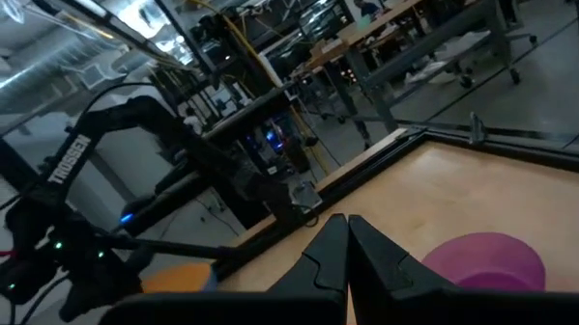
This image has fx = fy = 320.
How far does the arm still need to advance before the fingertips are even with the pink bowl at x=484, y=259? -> 191mm more.
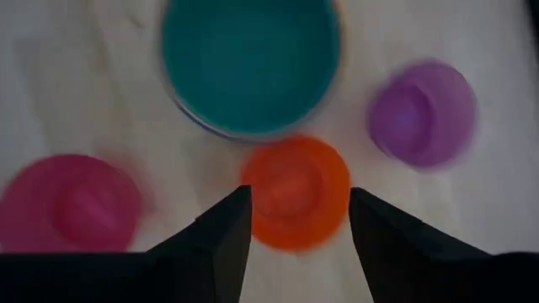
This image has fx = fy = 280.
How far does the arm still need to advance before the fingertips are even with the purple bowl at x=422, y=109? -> 239mm more.
